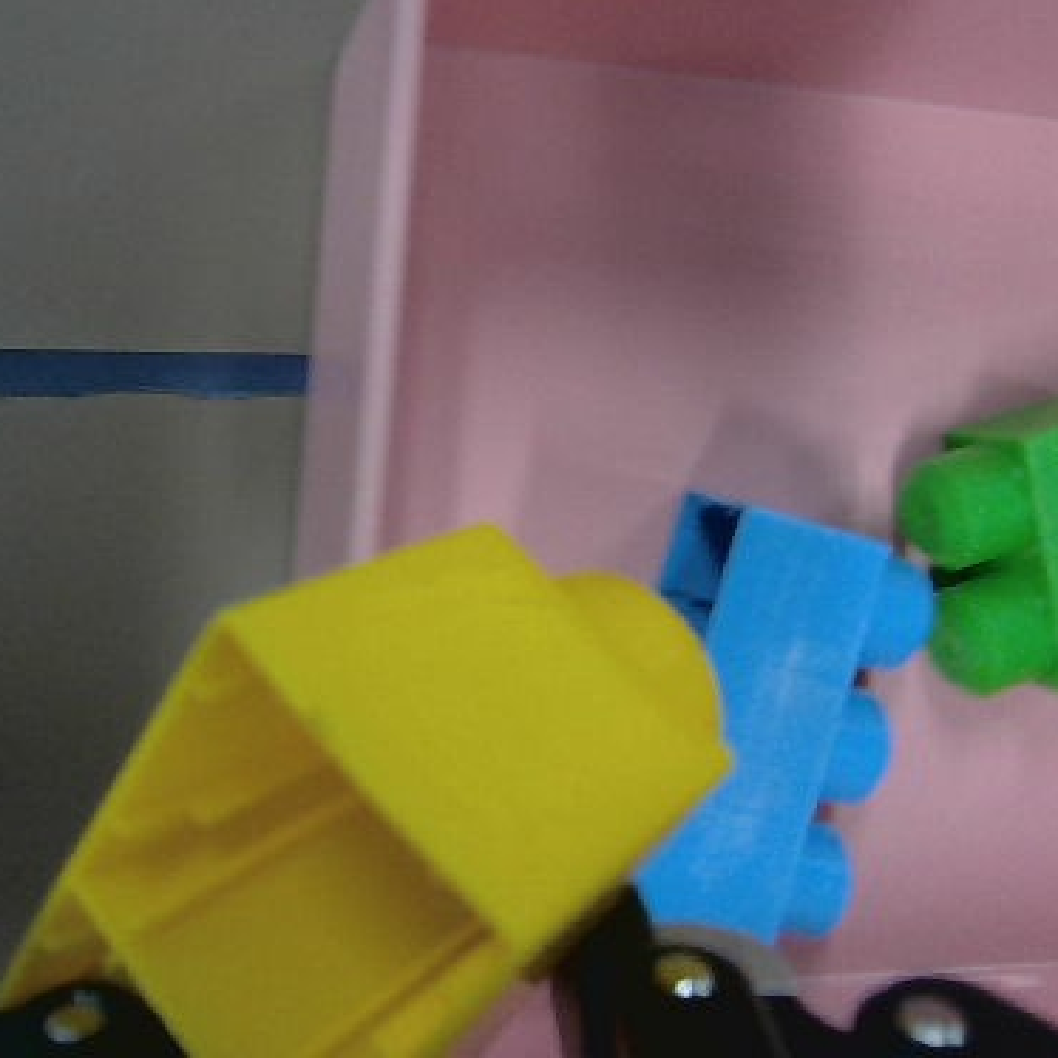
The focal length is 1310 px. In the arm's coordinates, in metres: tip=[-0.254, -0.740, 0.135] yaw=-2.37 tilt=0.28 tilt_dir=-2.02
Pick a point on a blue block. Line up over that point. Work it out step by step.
Blue block: pixel (795, 602)
Spot straight below the gripper: (497, 852)
Offset right in the image ≈ 0.098 m
Offset up in the image ≈ 0.009 m
Image right, in the arm's axes = (cos(yaw), sin(yaw)) = (cos(-2.37), sin(-2.37)) = (-0.717, -0.697)
Image up, in the arm's axes = (-sin(yaw), cos(yaw)) = (0.697, -0.717)
Move = offset right · image right + offset up · image up = 0.098 · (-0.717, -0.697) + 0.009 · (0.697, -0.717) = (-0.064, -0.075) m
New position = tip + move = (-0.254, -0.740) + (-0.064, -0.075) = (-0.318, -0.815) m
Length of the move = √((-0.064)² + (-0.075)²) = 0.099 m
Lined up already (within 0.02 m)? 0.099 ≥ 0.02, so no
